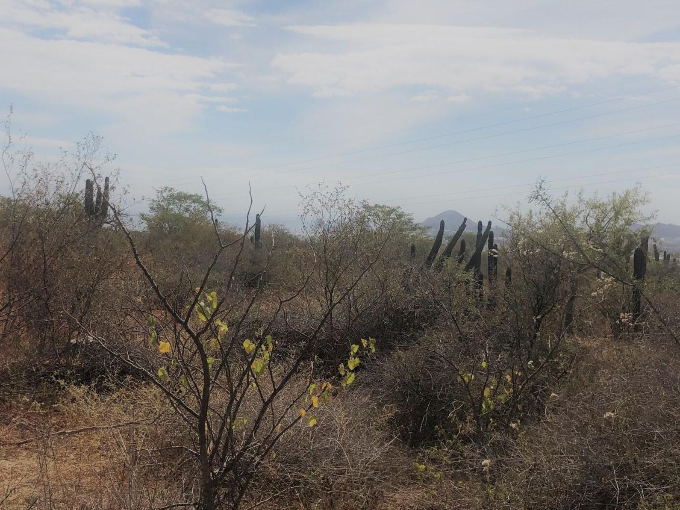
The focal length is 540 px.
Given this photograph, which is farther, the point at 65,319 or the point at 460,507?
the point at 65,319

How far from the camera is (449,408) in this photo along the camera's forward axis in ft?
16.7

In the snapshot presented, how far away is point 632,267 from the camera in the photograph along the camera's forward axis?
33.5ft

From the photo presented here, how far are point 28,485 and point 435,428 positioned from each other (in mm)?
3103

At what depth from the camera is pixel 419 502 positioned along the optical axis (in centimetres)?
372

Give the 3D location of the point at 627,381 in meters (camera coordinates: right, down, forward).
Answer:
(2.16, 0.95, 3.98)

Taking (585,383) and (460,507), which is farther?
(585,383)

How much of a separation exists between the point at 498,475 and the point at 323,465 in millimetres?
1230

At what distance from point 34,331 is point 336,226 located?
438 centimetres

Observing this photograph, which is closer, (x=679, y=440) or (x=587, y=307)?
(x=679, y=440)

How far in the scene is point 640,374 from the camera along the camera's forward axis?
4091mm

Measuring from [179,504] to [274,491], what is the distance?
1213 millimetres

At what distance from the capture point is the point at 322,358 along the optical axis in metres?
7.38

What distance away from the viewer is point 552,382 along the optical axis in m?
5.11

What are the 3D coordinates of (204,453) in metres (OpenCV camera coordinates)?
(-0.60, 0.88, 2.39)

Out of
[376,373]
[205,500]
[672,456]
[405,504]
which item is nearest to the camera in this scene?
[205,500]

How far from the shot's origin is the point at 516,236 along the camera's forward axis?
24.1 feet

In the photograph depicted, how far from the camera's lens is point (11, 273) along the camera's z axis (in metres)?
6.22

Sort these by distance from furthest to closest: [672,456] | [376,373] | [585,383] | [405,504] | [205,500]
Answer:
1. [376,373]
2. [585,383]
3. [405,504]
4. [672,456]
5. [205,500]

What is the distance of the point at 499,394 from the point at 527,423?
343 mm

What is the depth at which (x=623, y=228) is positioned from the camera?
1563 cm

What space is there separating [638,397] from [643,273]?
7805 millimetres

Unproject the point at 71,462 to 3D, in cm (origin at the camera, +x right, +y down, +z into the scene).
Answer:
(-197, 152, 398)
